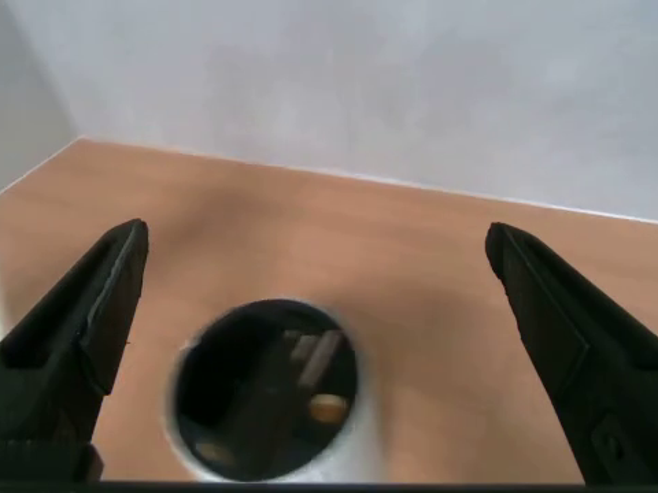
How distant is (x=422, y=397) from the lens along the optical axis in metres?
0.521

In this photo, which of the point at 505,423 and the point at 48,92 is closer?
the point at 505,423

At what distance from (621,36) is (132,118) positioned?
3.020 ft

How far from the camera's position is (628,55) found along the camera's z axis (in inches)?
20.36

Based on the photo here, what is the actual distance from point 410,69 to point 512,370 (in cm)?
41.1

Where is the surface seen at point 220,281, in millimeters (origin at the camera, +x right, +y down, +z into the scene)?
(-176, 56, 705)

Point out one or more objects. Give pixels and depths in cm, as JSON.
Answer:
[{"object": "holder", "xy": [174, 411], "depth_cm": 30.5}]

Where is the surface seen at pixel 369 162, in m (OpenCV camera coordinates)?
(0.067, -0.146, 0.782)

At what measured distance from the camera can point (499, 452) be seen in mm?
469

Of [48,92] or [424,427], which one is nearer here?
[424,427]

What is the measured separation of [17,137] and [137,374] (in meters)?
0.753

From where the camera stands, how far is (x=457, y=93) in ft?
2.050

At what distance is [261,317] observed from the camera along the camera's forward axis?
36.9 centimetres

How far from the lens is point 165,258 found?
768mm

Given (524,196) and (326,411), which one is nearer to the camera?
(326,411)

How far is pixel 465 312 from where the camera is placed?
0.601m

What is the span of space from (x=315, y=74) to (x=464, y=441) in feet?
1.794

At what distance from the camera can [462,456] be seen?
1.536 ft
